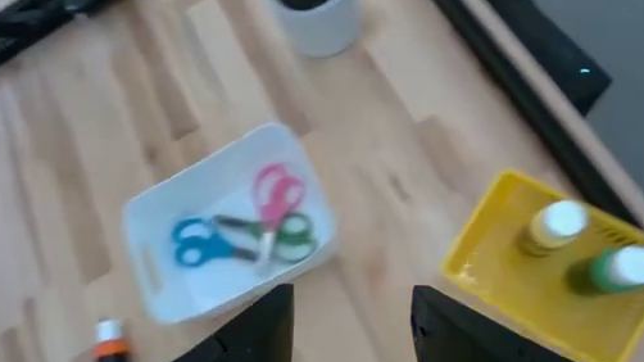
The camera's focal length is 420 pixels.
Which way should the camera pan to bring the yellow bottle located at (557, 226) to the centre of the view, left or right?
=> right
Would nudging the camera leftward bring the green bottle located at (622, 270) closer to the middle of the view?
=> no
